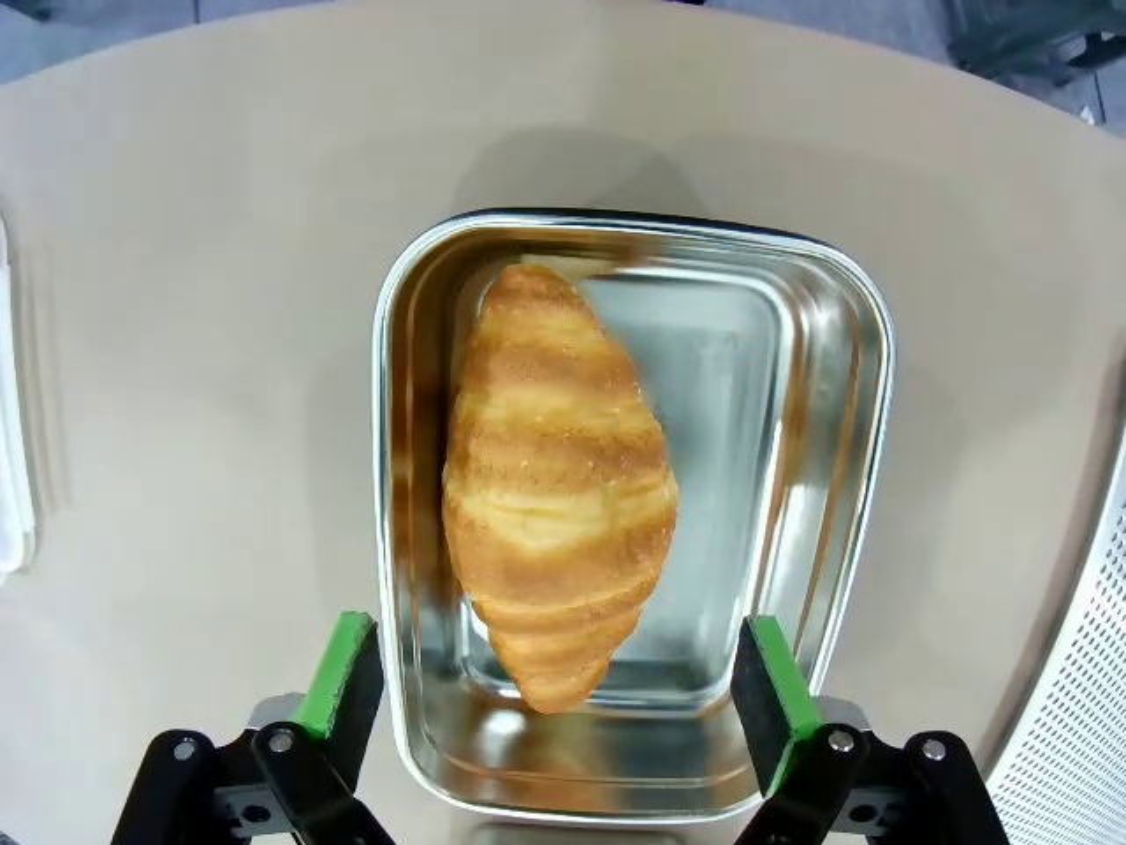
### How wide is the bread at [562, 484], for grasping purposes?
around 6.7cm

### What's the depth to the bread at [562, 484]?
around 16.4cm

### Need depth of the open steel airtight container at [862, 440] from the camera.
around 15.1cm

